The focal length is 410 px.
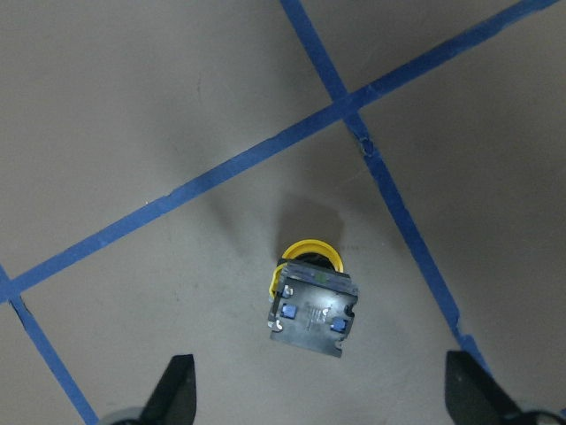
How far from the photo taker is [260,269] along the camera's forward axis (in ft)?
0.831

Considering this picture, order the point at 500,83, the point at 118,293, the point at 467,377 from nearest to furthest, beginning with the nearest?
the point at 467,377, the point at 500,83, the point at 118,293

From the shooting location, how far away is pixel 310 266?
0.669 feet

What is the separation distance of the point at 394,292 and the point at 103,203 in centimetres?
18.6

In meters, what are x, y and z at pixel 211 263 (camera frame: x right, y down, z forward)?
(-0.046, 0.030, 0.254)

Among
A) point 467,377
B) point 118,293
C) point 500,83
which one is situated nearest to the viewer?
point 467,377

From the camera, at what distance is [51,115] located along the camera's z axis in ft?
0.803

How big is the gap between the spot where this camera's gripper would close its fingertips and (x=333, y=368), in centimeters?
11.0

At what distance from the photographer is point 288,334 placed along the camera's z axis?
0.596ft

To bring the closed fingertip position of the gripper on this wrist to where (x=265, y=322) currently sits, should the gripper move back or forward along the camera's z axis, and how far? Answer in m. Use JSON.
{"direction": "forward", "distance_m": 0.098}

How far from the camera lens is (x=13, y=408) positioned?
0.272 metres

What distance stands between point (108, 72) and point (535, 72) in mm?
245

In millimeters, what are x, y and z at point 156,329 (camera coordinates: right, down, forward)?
(-82, 74, 261)

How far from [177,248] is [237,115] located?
0.089 m

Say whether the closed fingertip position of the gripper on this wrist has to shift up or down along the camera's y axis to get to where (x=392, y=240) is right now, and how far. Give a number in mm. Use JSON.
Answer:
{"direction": "up", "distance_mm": 42}

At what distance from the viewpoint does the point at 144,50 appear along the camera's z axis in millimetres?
238

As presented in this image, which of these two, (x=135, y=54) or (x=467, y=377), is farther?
(x=135, y=54)

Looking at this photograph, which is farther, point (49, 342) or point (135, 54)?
point (49, 342)

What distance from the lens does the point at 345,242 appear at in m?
0.249

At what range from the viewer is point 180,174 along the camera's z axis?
247 millimetres

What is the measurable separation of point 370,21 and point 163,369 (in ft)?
0.809

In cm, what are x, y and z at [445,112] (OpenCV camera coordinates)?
(9.2, -5.9, 23.6)

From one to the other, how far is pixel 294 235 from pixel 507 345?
0.490ft

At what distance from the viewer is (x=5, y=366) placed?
26.8cm

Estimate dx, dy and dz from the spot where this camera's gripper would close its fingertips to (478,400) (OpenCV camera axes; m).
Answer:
(0.044, -0.003, -0.041)

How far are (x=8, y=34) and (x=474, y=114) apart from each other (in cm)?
27.5
